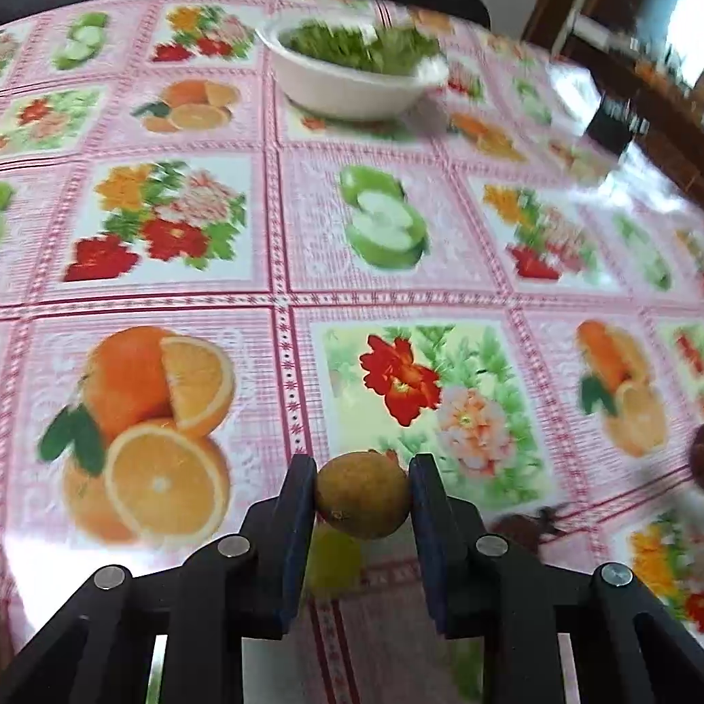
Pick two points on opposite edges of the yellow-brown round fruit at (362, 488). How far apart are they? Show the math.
Physical size ≈ 2.5 cm
Endpoints: (360, 451), (365, 539)
Size in pixels = sqrt((365 - 360)^2 + (539 - 451)^2) = 88 px
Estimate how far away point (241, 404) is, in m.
0.15
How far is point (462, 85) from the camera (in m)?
0.37
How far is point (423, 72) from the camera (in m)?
0.27
